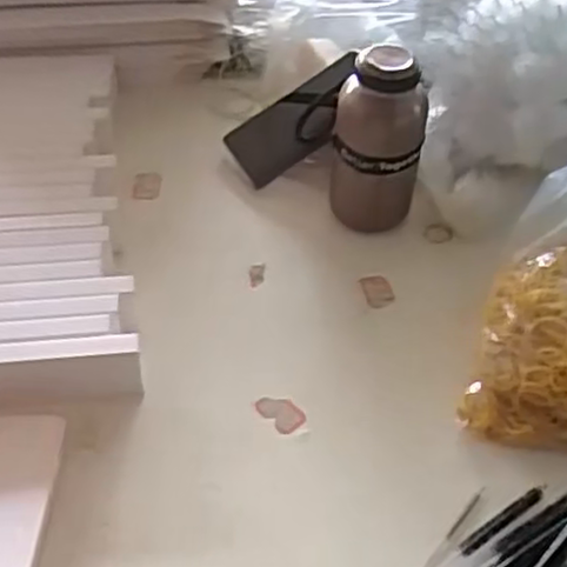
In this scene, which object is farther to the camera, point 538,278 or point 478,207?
point 478,207

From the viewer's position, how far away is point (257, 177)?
30.96 inches

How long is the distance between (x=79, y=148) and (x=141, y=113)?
147 millimetres

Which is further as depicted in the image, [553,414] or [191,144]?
[191,144]

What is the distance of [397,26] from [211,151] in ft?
0.73

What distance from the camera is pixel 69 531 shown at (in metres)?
0.55

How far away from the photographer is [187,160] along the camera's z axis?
31.75 inches

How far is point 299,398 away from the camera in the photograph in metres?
0.63

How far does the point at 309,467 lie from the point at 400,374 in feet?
0.34

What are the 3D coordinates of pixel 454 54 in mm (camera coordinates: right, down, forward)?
(154, -206, 730)

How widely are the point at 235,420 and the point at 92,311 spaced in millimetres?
131

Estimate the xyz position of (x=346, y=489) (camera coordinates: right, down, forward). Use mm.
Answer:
(43, 140, 577)

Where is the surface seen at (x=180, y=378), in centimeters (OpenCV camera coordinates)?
(-7.7, 7.1, 64.2)

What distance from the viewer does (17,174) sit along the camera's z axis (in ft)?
2.34

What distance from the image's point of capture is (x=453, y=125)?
721mm

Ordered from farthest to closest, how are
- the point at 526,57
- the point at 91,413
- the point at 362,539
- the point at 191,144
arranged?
the point at 191,144
the point at 526,57
the point at 91,413
the point at 362,539

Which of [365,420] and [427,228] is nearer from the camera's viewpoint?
[365,420]

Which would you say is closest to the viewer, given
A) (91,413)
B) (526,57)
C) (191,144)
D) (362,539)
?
(362,539)

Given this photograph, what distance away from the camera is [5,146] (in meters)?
0.74

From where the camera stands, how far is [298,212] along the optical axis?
76.6 cm

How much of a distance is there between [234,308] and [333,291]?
84 millimetres

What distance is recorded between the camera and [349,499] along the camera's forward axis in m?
0.57

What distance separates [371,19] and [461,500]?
477 mm
